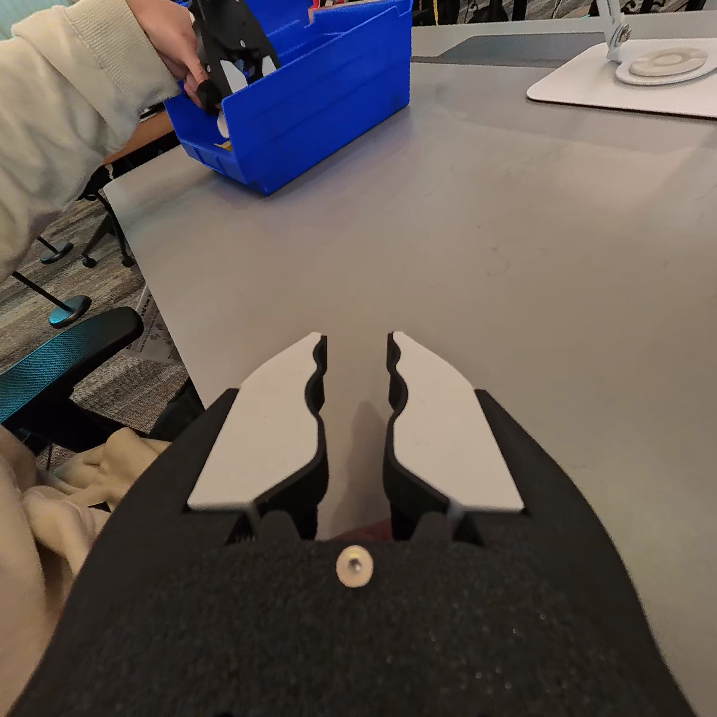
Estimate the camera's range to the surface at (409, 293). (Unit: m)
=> 0.235 metres, roughly.
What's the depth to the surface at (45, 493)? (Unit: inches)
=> It's 10.9 inches away.
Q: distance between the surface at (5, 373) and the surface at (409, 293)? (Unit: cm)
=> My estimate is 47.3 centimetres.
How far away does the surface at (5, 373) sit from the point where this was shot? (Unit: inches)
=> That's 13.8 inches.
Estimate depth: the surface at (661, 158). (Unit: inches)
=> 10.0 inches from the camera.
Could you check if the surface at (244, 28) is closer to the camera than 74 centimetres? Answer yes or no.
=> Yes
